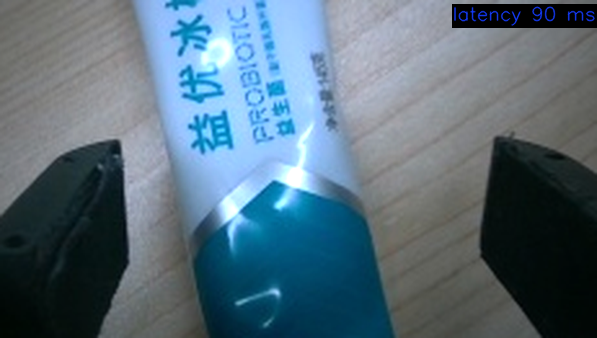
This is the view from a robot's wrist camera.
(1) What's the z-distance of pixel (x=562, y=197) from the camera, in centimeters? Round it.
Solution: 8
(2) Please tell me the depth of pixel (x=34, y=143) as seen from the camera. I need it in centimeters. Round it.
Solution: 12
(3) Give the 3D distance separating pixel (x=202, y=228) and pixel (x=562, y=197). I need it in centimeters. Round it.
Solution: 6
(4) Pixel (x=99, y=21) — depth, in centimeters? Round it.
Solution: 13
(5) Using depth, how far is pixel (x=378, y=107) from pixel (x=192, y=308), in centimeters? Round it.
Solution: 6
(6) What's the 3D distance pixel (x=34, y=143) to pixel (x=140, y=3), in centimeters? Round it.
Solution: 4
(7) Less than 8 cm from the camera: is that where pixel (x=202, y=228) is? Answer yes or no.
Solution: No
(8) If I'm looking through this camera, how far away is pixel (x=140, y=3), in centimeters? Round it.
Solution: 11
